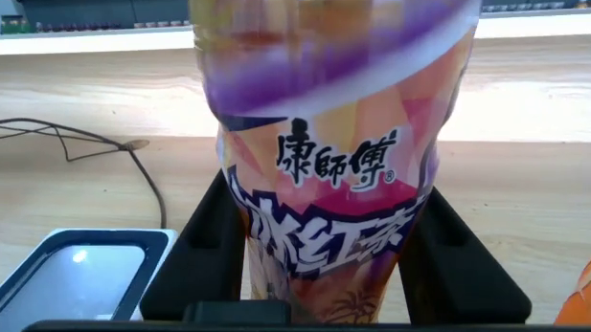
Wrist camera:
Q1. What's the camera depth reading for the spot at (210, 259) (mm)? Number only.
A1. 76

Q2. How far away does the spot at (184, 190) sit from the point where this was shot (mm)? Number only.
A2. 389

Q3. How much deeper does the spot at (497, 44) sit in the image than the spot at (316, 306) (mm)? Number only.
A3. 305

